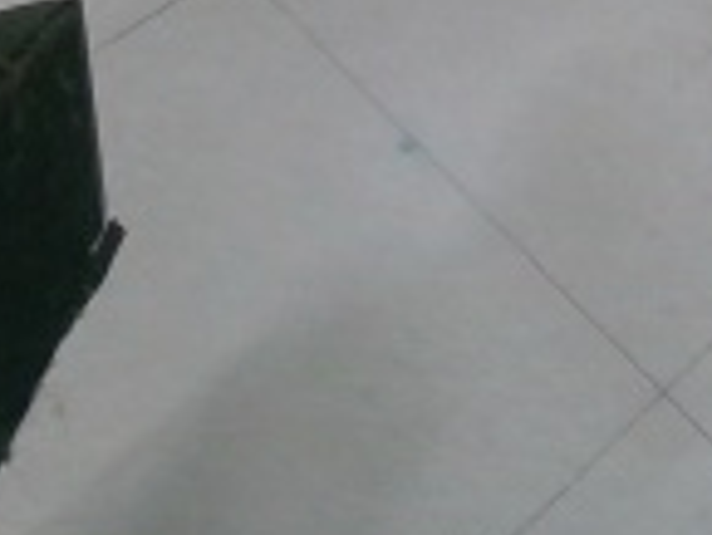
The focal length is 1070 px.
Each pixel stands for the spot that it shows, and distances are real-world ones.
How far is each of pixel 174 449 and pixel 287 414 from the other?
0.015 metres

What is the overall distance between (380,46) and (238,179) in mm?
31

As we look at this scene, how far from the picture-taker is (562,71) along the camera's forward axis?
0.162 metres

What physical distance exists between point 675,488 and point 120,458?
0.230ft

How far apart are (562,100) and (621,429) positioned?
0.051 m

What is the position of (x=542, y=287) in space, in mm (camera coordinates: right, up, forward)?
(26, -3, 148)

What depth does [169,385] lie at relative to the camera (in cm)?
14.1

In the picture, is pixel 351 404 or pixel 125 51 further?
pixel 125 51

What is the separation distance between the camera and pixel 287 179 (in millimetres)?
153

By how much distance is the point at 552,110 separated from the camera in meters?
0.160

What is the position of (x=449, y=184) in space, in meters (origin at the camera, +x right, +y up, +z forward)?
(0.014, 0.012, 0.154)

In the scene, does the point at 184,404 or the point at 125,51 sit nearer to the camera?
the point at 184,404

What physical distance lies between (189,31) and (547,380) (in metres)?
0.075

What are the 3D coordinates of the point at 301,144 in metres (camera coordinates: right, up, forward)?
(-0.008, 0.018, 0.156)

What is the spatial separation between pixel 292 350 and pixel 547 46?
63mm

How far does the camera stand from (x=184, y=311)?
0.476 feet

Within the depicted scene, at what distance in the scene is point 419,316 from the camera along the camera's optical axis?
14.6 cm

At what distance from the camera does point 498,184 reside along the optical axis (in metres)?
0.154

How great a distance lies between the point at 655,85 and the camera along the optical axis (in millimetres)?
162

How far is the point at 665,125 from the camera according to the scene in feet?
0.523
